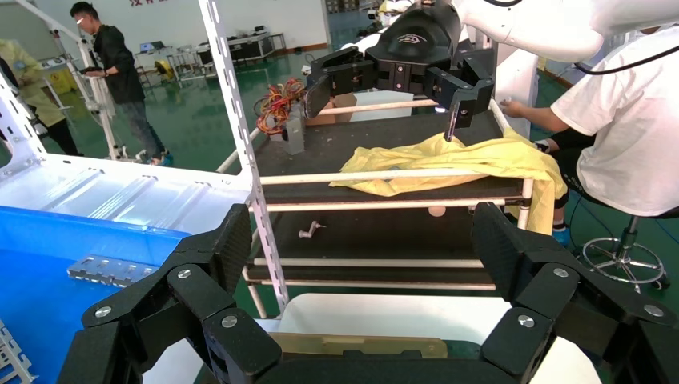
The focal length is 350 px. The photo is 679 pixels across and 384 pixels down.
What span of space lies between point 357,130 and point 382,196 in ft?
1.77

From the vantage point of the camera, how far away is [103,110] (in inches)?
133.65

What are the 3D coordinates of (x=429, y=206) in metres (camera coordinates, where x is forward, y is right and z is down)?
(1.099, 0.281, 0.031)

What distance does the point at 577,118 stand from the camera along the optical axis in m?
1.13

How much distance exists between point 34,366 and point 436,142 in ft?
3.83

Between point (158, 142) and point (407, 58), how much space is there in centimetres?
382.3

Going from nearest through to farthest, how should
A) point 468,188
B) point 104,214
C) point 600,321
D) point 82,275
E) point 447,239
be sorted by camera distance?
point 600,321 < point 82,275 < point 104,214 < point 468,188 < point 447,239

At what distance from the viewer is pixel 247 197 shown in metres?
0.63

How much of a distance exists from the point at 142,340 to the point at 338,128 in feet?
5.15

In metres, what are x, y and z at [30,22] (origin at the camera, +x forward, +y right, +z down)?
(4.460, -3.985, -2.237)

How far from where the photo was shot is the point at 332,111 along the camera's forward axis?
5.517 feet

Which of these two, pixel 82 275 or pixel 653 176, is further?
pixel 653 176

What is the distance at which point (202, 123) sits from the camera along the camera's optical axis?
4.32 meters

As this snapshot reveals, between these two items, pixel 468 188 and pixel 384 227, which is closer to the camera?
pixel 468 188

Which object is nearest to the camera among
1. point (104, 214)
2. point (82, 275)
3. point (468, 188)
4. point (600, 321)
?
point (600, 321)

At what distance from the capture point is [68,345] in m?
0.38

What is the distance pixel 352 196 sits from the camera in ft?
3.74

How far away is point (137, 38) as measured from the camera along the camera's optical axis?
5.52 meters

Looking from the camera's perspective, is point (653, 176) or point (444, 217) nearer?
point (653, 176)

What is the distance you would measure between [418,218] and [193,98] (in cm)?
455.1

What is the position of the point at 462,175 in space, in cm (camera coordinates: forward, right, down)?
(106.7, 37.4, -6.3)

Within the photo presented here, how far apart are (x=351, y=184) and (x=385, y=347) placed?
60.5cm

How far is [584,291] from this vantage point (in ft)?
0.34
